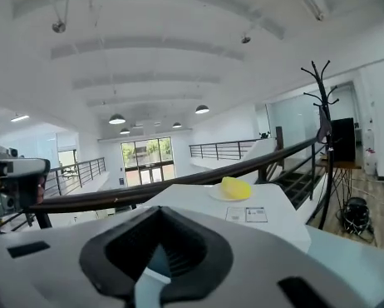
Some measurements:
Q: Is distance camera to the plate @ (217, 194) smaller than 0.3 metres? (Y/N)
A: N
Q: Is the spot at (233, 116) further away from the camera than the corn cob @ (235, 187)? (Y/N)
A: Y
Q: the depth at the spot at (213, 71)?
A: 4.05 metres
Q: Looking at this photo, is the spot at (109, 87) farther from the camera than the spot at (106, 100)? (Y/N)
A: N
Q: i need the depth for the spot at (108, 54)
A: 2.03 metres
Q: Who is nearer to the camera, the spot at (76, 58) or the spot at (233, 79)?
A: the spot at (76, 58)
Q: How much is the distance from the corn cob @ (235, 187) to the plate @ (217, 194)?
A: 0.08 metres
